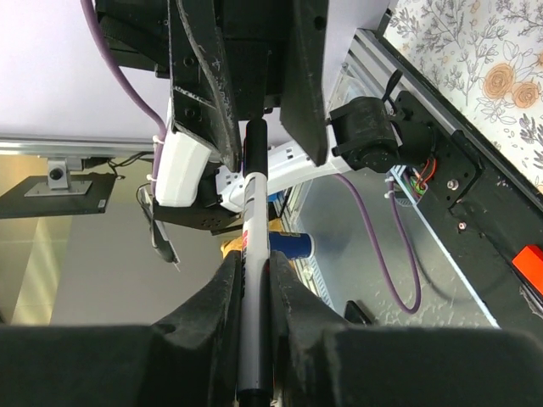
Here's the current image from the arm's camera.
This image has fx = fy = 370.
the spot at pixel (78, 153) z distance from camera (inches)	29.5
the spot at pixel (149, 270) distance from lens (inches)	83.5
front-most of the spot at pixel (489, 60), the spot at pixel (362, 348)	spot at pixel (362, 348)
